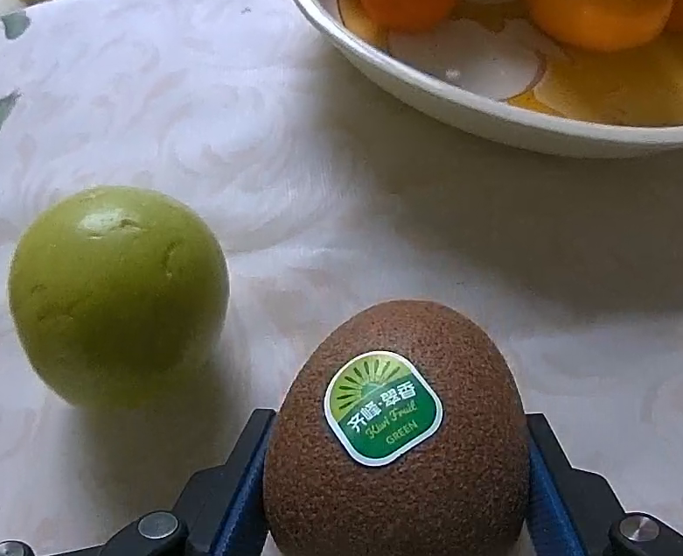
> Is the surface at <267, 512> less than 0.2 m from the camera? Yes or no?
yes
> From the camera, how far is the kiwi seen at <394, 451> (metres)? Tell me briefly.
Approximately 0.084 m.
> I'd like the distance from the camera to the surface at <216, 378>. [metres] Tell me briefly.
0.140 m.
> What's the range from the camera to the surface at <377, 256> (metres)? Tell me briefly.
Maybe 0.152 m.
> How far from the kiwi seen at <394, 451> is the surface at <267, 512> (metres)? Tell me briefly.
About 0.030 m.
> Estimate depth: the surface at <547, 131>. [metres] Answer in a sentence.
It's about 0.127 m away.
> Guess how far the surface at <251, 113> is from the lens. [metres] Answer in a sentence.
Its depth is about 0.179 m.
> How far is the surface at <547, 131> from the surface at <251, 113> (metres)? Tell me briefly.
Around 0.100 m.
